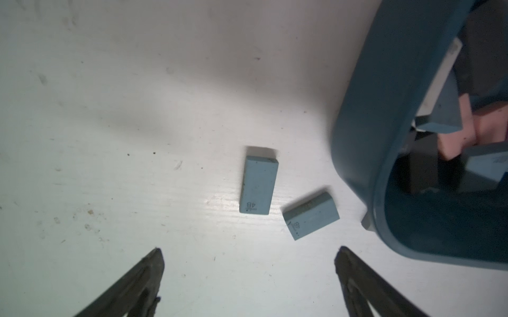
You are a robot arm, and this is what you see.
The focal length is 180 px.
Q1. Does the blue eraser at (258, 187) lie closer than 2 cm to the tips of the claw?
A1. No

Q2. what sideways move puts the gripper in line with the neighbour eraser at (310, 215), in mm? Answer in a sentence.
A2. Seen from the wrist camera, the neighbour eraser at (310, 215) is offset from the fingertips by 50 mm to the right.

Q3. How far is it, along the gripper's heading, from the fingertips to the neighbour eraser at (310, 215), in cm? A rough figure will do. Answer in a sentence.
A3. Along where the gripper points, the separation between its tips and the neighbour eraser at (310, 215) is 5 cm.

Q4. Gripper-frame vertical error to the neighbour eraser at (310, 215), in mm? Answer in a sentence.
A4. The TCP, moving up or down in the end effector's frame to center on the neighbour eraser at (310, 215), needs to go 22 mm down.

